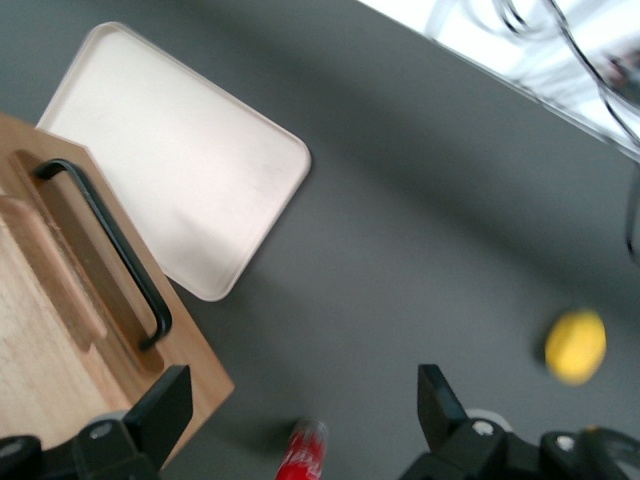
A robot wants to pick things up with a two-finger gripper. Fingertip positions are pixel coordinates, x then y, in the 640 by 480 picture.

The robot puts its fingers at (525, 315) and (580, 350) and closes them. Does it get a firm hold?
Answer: No

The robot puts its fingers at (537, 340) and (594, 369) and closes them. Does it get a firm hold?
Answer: Yes

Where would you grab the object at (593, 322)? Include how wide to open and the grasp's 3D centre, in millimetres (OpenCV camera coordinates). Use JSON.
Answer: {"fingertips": [[546, 322], [602, 358]], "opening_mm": 86, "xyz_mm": [333, 133, 508]}

